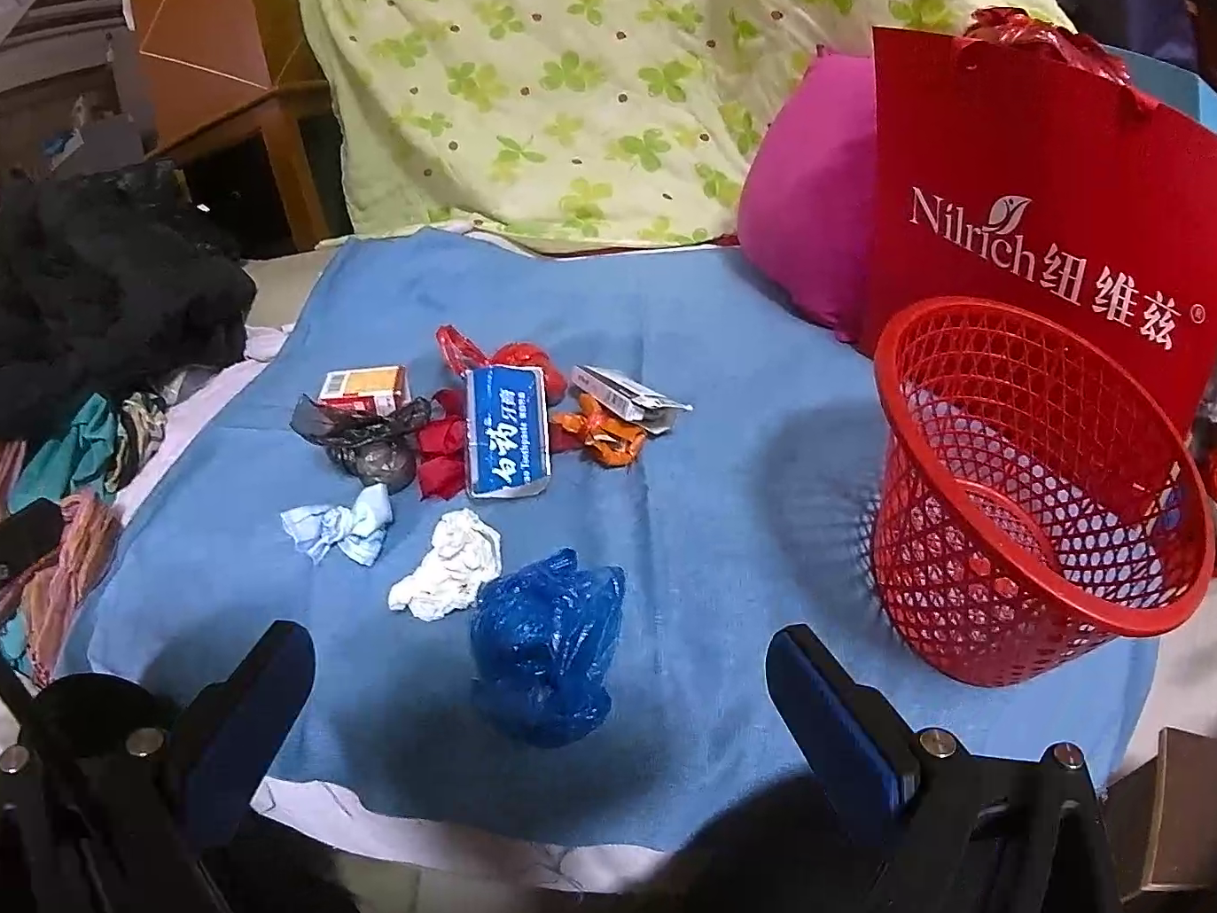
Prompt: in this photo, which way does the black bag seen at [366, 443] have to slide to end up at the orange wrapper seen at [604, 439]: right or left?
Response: right

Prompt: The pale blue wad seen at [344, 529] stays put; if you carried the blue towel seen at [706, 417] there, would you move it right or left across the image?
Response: left

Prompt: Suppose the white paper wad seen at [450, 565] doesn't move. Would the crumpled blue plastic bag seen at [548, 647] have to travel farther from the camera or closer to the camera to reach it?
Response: farther

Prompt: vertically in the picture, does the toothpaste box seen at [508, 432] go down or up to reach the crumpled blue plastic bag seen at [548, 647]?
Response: down

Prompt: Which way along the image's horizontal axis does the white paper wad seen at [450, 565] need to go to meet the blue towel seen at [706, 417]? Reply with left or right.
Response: right

